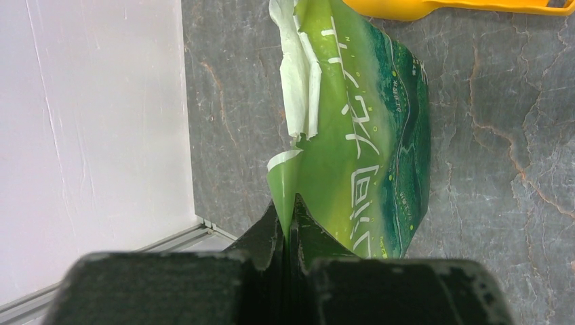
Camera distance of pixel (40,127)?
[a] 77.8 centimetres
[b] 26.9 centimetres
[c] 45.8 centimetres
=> c
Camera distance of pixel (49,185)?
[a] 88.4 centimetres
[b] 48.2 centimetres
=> b
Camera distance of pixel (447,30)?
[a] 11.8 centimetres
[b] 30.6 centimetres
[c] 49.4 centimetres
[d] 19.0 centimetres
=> b
